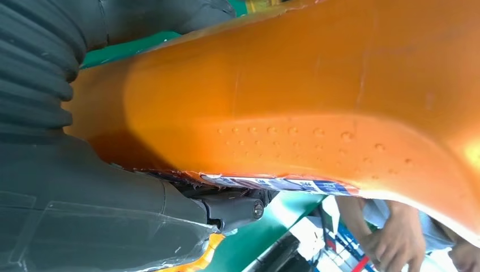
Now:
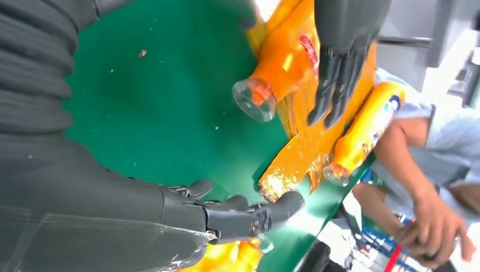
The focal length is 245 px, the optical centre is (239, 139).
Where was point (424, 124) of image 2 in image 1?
hidden
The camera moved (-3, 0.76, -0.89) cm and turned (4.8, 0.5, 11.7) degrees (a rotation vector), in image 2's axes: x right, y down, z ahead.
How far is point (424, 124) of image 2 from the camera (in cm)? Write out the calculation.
In image 1: hidden, so can't triangulate
Depth by eye: about 61.8 cm
